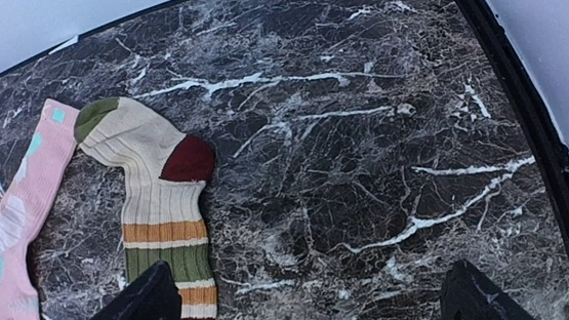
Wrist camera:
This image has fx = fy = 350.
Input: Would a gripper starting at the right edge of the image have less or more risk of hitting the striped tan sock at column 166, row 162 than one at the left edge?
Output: Less
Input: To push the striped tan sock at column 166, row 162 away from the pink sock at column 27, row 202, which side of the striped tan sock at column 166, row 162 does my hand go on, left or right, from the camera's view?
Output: Left
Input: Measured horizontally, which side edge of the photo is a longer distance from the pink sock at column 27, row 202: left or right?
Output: Right
